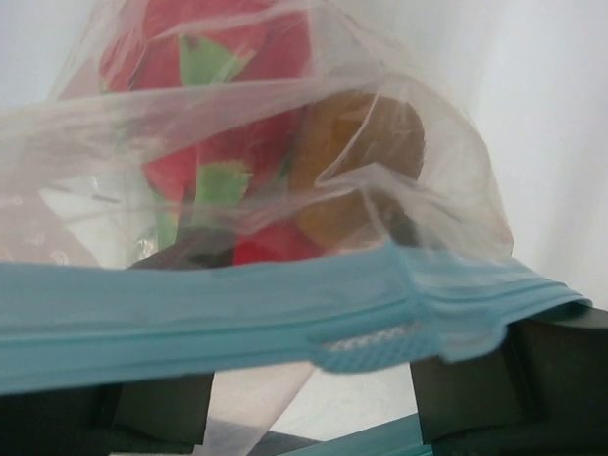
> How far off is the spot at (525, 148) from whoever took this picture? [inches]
8.9in.
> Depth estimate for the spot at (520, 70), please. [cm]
21.6cm.
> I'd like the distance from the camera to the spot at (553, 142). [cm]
22.4cm.
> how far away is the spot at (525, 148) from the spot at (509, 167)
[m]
0.014m.
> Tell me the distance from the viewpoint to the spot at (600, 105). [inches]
8.5in.
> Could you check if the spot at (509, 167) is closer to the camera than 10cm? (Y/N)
N.
